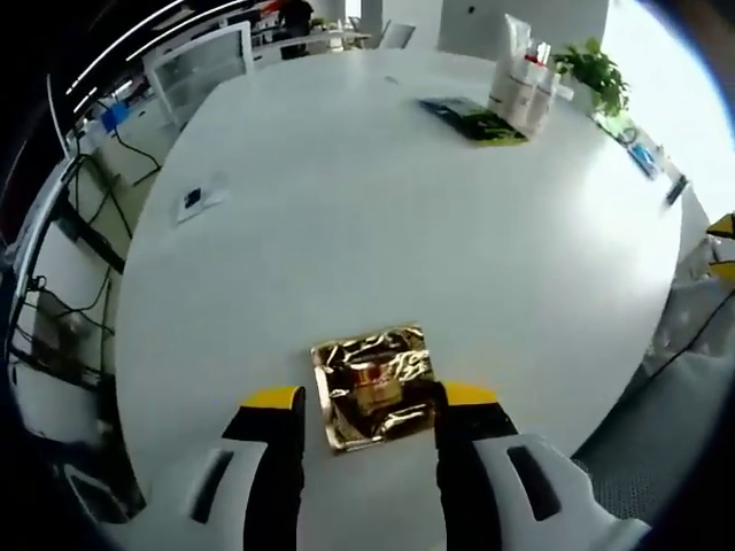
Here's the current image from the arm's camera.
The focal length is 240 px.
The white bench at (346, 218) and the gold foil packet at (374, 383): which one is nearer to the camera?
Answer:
the gold foil packet
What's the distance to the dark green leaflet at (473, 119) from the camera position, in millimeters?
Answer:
approximately 263 mm
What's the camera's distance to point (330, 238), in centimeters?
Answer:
approximately 16.9 cm
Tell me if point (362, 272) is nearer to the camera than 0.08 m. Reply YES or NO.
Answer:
NO
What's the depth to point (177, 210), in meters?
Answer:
approximately 0.194 m
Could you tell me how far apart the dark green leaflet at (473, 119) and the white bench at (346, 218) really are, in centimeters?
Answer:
approximately 24.7 cm
